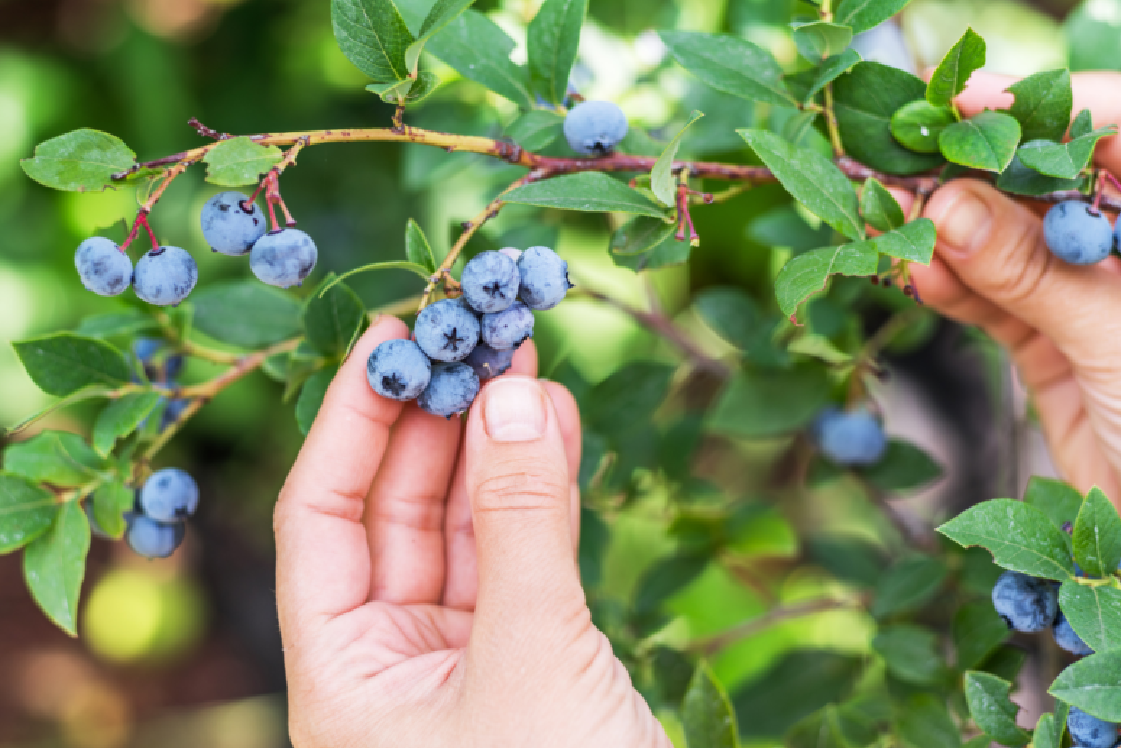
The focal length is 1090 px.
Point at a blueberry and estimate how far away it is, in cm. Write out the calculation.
Pixel: (1078, 235)
Edges: (1047, 217), (1108, 248)
Span in pixels = sqrt((1108 - 1047)^2 + (248 - 217)^2) = 68 px
True span ≈ 1.5 cm
Depth = focal length * true span / span in pixels = 1090 * 1.5 / 68 = 24.0 cm
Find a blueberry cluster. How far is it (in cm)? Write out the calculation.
Pixel: (181, 268)
Edges: (80, 274), (314, 242)
Span in pixels = sqrt((314 - 80)^2 + (274 - 242)^2) = 236 px
True span ≈ 4.9 cm
Depth = focal length * true span / span in pixels = 1090 * 4.9 / 236 = 22.6 cm
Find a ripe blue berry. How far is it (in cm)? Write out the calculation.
Pixel: (595, 128)
Edges: (564, 133), (625, 120)
Span in pixels = sqrt((625 - 564)^2 + (133 - 120)^2) = 62 px
True span ≈ 1.4 cm
Depth = focal length * true span / span in pixels = 1090 * 1.4 / 62 = 24.6 cm
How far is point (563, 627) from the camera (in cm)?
24.2
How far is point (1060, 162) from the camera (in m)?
0.221
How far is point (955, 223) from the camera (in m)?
0.259
